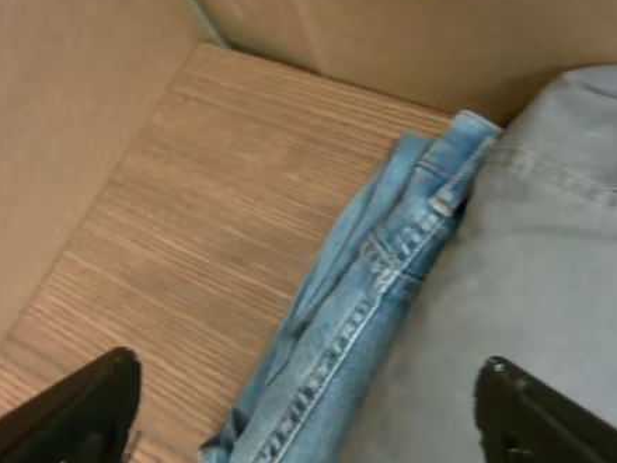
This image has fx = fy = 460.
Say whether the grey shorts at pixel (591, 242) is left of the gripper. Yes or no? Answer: No
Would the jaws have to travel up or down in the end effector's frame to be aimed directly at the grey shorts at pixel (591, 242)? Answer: Down
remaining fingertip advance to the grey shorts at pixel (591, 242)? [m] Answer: 0.100 m
